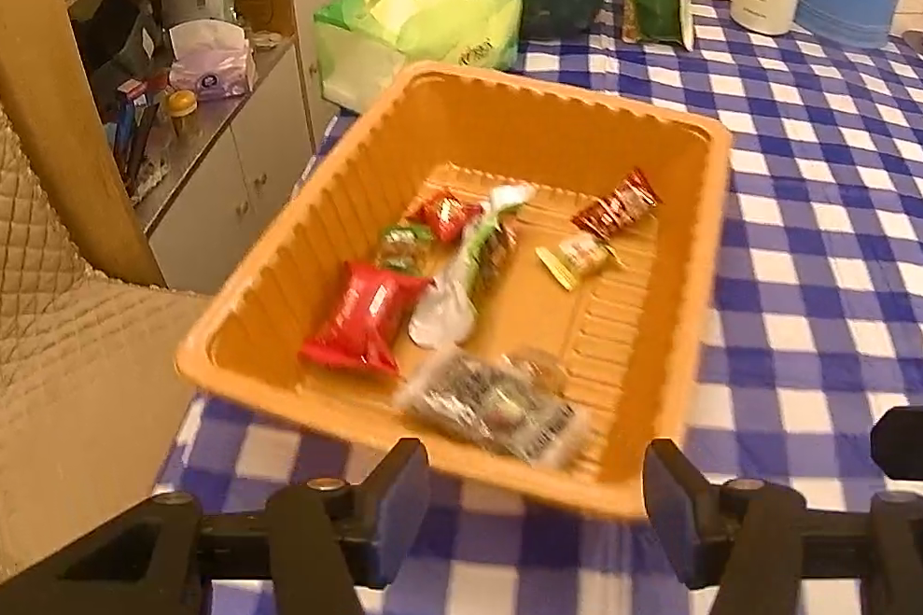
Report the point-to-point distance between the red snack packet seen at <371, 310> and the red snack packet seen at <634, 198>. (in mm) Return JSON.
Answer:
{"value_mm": 175}
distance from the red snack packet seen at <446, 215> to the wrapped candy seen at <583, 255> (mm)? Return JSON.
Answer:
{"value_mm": 84}
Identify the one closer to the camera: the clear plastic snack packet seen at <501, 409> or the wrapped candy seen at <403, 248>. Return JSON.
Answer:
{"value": "clear plastic snack packet"}
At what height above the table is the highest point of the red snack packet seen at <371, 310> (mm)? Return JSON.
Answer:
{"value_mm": 32}
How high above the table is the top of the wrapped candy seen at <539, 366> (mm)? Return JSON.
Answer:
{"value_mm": 23}
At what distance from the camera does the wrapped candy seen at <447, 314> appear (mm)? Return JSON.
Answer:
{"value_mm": 357}
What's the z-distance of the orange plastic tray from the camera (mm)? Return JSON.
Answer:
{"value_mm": 375}
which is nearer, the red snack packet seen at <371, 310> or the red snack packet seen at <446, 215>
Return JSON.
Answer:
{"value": "red snack packet seen at <371, 310>"}
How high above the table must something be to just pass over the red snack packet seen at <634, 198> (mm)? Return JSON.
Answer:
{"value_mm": 27}
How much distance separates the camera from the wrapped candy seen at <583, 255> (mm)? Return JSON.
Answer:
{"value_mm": 400}
